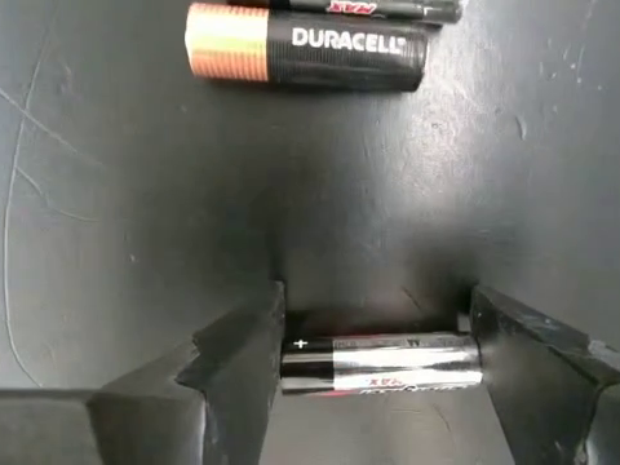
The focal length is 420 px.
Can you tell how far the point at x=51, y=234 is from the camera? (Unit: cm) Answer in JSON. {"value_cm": 11}
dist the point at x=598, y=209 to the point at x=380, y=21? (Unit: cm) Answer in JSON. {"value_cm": 8}
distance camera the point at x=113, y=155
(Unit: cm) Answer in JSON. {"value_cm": 10}
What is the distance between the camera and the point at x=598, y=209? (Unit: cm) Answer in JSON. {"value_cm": 11}
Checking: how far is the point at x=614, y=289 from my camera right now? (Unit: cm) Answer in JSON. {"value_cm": 11}
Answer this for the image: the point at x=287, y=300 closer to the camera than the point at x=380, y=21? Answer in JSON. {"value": false}
